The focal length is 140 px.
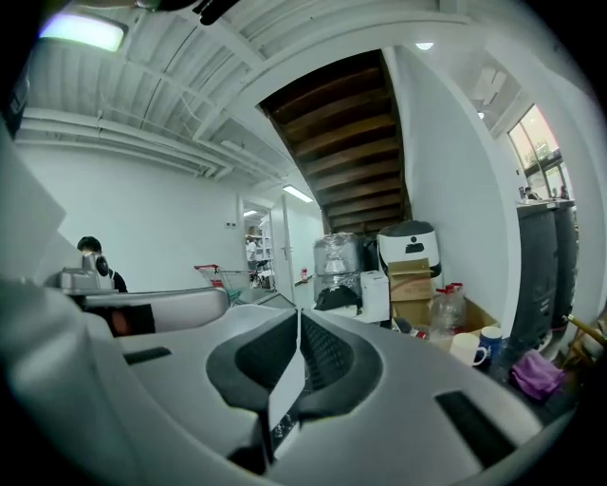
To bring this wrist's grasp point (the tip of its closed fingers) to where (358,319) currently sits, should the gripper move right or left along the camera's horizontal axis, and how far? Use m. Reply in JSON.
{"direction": "right", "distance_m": 0.437}

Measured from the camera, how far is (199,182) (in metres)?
1.804

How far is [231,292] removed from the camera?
1.750m

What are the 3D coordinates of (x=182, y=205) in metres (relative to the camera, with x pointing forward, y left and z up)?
(1.584, 1.602, 0.469)

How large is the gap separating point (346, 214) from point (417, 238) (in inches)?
56.14

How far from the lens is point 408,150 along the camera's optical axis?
4.556 ft

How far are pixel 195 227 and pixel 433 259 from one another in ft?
8.963

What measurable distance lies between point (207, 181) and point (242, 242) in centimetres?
115.8

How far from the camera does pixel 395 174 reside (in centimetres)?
160.2

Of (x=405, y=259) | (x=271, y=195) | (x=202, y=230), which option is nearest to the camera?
(x=405, y=259)

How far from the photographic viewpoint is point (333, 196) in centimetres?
206.1

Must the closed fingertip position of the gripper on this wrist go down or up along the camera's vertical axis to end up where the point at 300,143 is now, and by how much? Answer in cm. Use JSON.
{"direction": "up", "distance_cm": 121.2}

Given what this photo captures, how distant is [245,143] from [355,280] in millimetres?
2252

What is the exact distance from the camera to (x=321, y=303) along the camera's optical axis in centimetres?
108.0

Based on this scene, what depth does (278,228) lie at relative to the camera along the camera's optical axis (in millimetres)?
2774

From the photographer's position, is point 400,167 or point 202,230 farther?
point 202,230

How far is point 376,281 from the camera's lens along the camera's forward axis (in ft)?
3.067

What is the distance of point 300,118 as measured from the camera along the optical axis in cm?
127.4

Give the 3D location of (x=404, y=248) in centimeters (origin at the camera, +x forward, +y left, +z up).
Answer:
(106.8, -88.2, -6.9)

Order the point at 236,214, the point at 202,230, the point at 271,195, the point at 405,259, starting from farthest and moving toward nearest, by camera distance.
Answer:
the point at 271,195 → the point at 236,214 → the point at 202,230 → the point at 405,259

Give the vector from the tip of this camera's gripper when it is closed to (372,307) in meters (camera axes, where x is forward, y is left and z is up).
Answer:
(0.826, -0.528, -0.438)

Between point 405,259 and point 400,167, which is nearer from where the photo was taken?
point 405,259

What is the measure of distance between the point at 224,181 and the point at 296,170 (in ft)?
4.264

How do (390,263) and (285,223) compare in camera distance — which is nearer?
(390,263)

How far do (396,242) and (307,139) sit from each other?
147.3 centimetres

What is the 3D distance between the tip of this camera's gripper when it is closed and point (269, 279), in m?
3.756

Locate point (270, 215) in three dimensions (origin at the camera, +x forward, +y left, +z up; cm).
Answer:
(321.7, 69.8, 55.7)
